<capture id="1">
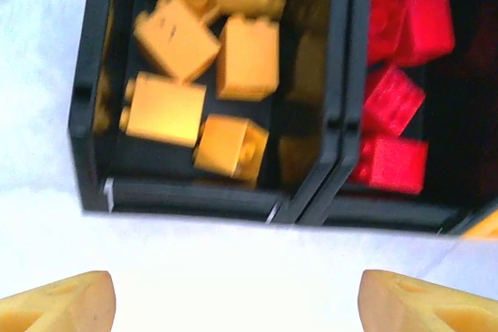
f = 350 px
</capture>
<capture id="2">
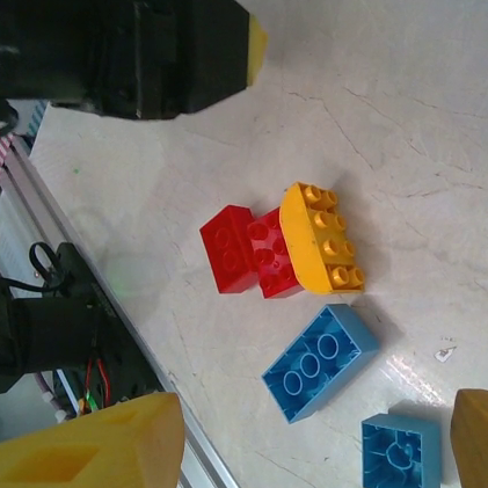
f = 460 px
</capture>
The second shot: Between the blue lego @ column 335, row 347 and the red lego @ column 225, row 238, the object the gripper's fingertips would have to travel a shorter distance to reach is the blue lego.
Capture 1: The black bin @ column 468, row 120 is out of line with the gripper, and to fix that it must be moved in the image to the left.
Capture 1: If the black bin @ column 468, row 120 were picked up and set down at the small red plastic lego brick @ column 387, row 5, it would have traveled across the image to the left.
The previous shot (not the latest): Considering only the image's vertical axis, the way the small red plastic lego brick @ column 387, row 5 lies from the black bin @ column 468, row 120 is up.
